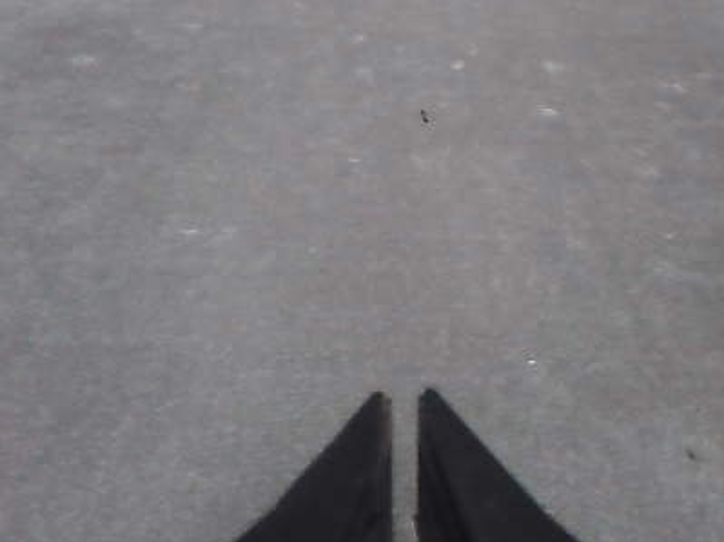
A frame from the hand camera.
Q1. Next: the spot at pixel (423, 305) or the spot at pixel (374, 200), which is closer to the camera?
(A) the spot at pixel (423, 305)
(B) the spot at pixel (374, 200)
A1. A

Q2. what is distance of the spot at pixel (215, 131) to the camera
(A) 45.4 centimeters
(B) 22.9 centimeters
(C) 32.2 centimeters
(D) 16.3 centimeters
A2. A

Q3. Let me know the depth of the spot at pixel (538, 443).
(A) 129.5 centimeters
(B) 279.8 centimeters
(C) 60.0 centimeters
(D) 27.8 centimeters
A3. D

